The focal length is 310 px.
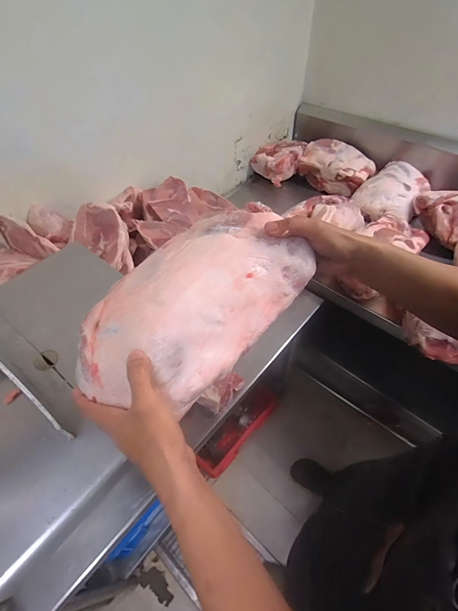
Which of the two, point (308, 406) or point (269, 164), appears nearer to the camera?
point (269, 164)

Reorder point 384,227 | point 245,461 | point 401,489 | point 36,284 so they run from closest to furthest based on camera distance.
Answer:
point 401,489
point 36,284
point 384,227
point 245,461

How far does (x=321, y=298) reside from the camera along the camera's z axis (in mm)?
1028

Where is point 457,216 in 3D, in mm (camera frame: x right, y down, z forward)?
(754, -293, 1019)

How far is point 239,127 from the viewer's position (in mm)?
1260

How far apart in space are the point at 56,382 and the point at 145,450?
9.91 inches

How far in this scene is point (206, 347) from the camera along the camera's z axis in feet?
1.089

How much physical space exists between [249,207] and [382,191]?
890 millimetres

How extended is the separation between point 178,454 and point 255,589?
13.9cm

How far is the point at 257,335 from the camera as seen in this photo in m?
0.355

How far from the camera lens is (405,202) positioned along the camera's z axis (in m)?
1.094

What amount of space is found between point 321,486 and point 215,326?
145.0 cm

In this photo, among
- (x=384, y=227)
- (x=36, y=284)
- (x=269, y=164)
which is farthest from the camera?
(x=269, y=164)

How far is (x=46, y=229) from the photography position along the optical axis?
79.3cm

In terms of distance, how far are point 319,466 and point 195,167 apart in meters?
1.482

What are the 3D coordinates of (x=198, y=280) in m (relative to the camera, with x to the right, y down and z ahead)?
(-0.033, -0.026, 0.333)

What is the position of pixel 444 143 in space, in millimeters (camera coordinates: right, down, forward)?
(806, -604, 1156)

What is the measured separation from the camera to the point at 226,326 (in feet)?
1.112

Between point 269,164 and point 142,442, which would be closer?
point 142,442

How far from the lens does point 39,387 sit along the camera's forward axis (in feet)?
1.485

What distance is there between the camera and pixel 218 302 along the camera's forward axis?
335 millimetres

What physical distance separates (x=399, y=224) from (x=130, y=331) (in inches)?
38.36

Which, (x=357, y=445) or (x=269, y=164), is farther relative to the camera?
(x=357, y=445)
